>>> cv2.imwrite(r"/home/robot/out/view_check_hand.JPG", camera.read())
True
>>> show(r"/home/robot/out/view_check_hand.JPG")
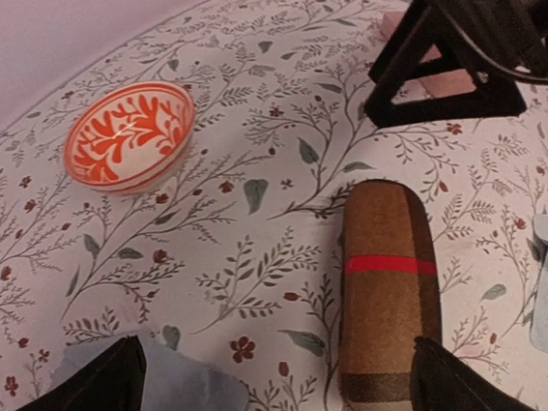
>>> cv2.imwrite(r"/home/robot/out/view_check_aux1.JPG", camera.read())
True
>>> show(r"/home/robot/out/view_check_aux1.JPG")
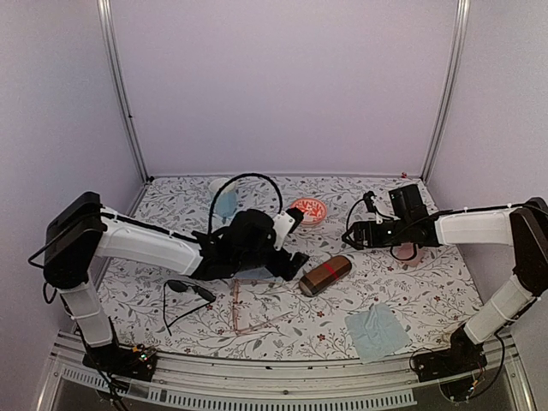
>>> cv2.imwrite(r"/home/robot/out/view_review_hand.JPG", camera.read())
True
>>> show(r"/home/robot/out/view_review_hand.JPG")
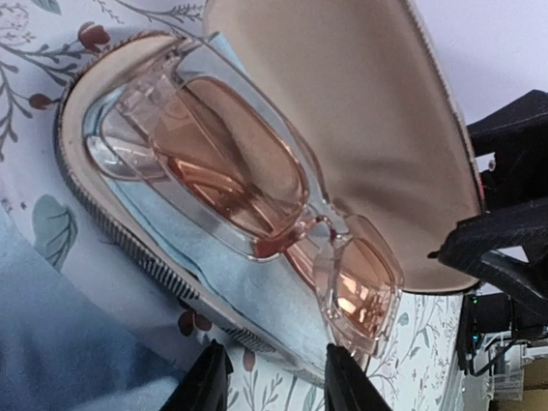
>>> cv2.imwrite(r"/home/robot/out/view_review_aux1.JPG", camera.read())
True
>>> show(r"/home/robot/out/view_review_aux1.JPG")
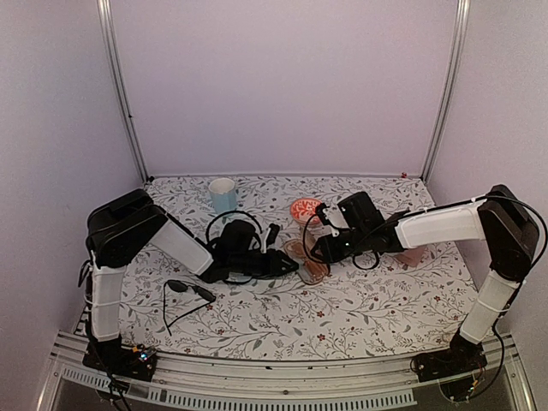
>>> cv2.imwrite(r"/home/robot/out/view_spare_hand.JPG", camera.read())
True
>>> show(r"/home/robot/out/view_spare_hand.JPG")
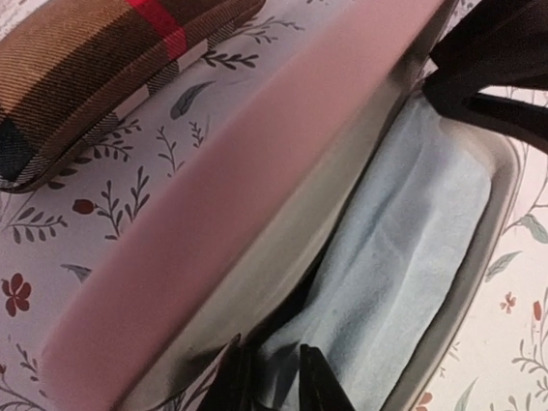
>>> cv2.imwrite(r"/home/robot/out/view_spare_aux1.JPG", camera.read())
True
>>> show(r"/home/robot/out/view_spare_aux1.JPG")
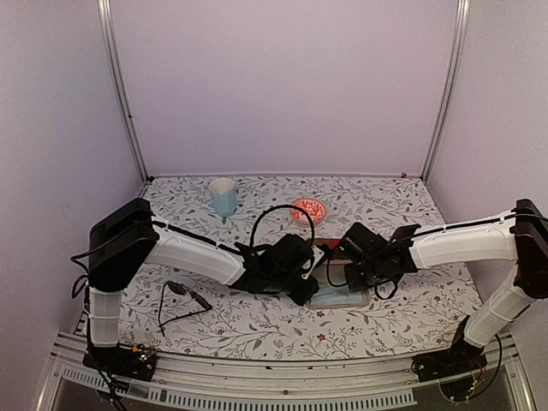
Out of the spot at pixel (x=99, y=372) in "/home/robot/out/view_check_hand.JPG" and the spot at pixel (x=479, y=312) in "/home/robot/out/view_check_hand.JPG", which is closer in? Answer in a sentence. Of the spot at pixel (x=99, y=372) in "/home/robot/out/view_check_hand.JPG" and the spot at pixel (x=479, y=312) in "/home/robot/out/view_check_hand.JPG", the lower depth value goes to the spot at pixel (x=99, y=372) in "/home/robot/out/view_check_hand.JPG".
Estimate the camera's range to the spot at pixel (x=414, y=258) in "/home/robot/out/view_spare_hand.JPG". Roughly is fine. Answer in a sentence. Seen from the camera, the spot at pixel (x=414, y=258) in "/home/robot/out/view_spare_hand.JPG" lies at a depth of 119 mm.
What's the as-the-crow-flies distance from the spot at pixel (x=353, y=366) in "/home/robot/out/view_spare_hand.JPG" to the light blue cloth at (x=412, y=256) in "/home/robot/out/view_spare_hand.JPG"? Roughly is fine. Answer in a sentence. The estimated distance from the light blue cloth at (x=412, y=256) in "/home/robot/out/view_spare_hand.JPG" to the spot at pixel (x=353, y=366) in "/home/robot/out/view_spare_hand.JPG" is 47 mm.
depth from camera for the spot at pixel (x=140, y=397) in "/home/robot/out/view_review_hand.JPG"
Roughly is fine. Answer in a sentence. Measured from the camera, the spot at pixel (x=140, y=397) in "/home/robot/out/view_review_hand.JPG" is 76 mm away.
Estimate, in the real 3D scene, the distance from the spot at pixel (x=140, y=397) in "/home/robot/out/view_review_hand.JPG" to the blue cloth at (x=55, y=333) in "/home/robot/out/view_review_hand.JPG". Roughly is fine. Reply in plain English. Straight-line distance, the spot at pixel (x=140, y=397) in "/home/robot/out/view_review_hand.JPG" to the blue cloth at (x=55, y=333) in "/home/robot/out/view_review_hand.JPG": 30 mm.
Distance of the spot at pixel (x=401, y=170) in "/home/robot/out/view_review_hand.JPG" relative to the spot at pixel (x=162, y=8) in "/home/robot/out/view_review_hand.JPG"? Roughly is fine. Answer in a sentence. The estimated distance from the spot at pixel (x=401, y=170) in "/home/robot/out/view_review_hand.JPG" to the spot at pixel (x=162, y=8) in "/home/robot/out/view_review_hand.JPG" is 111 mm.
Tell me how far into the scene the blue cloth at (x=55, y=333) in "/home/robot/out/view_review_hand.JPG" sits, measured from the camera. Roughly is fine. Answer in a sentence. Measured from the camera, the blue cloth at (x=55, y=333) in "/home/robot/out/view_review_hand.JPG" is 64 mm away.
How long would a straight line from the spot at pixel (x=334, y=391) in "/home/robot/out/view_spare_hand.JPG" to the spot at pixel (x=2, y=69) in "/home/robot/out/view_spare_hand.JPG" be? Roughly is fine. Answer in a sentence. The spot at pixel (x=334, y=391) in "/home/robot/out/view_spare_hand.JPG" and the spot at pixel (x=2, y=69) in "/home/robot/out/view_spare_hand.JPG" are 146 mm apart.
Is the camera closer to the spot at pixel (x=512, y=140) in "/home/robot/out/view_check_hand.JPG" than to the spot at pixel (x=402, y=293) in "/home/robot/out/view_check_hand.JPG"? nope
